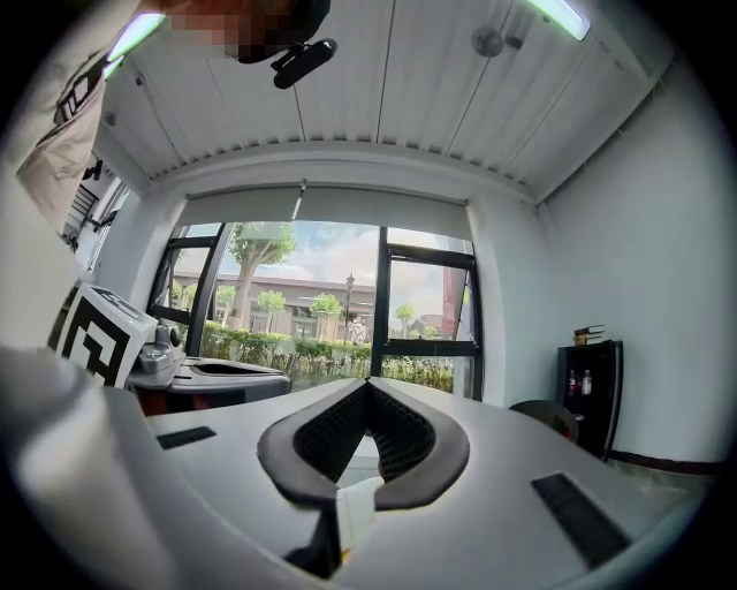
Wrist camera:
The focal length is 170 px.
- How far does the point at 434,142 lie from the point of view of this shot? (Unit: feet)
- 4.4 feet
- Please compute the straight-line distance between the point at 420,264 and the point at 434,142. (Unit: feet)
- 4.1 feet
- How far off is the point at 217,354 from whoever took this picture? (Unit: feet)
- 4.1 feet
- I wonder if the point at 475,387 is further away from the camera than the point at 253,233. Return a boolean.
- false
